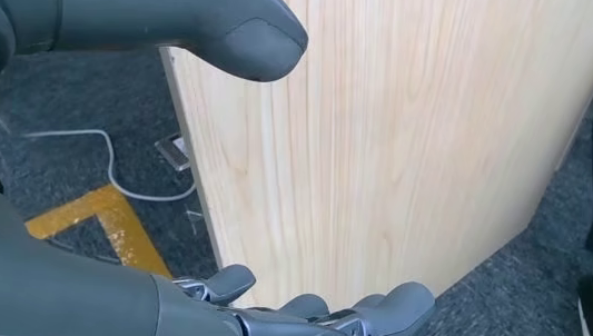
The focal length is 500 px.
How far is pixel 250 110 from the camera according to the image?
1.135ft

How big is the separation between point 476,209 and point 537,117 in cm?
14.6

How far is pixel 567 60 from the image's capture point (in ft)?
1.888

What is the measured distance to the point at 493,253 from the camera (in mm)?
831

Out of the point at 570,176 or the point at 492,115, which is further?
the point at 570,176

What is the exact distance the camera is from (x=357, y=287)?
1.969 feet

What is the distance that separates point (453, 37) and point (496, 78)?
0.107m

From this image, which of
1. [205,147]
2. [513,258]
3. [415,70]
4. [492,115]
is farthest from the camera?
[513,258]

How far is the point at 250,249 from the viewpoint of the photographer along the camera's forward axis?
435 millimetres

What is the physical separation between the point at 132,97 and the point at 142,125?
3.31 inches

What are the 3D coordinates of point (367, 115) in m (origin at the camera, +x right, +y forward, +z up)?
(0.061, 0.423, 0.045)

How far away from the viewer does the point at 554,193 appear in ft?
3.030

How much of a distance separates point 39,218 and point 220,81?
66.0 centimetres

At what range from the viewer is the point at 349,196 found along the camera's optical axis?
0.478m

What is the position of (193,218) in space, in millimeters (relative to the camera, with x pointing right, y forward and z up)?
(-176, 854, -86)

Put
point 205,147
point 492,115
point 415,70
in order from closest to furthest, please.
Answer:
1. point 205,147
2. point 415,70
3. point 492,115

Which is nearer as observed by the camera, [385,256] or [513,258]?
[385,256]

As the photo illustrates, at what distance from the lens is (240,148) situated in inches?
14.20

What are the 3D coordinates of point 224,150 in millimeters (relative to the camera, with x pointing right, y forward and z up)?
(-51, 353, 12)

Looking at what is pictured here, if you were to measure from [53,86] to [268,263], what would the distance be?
2.600 ft

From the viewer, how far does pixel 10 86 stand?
3.391 ft

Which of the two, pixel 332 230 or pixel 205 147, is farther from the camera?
pixel 332 230

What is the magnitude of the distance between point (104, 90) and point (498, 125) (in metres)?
0.794
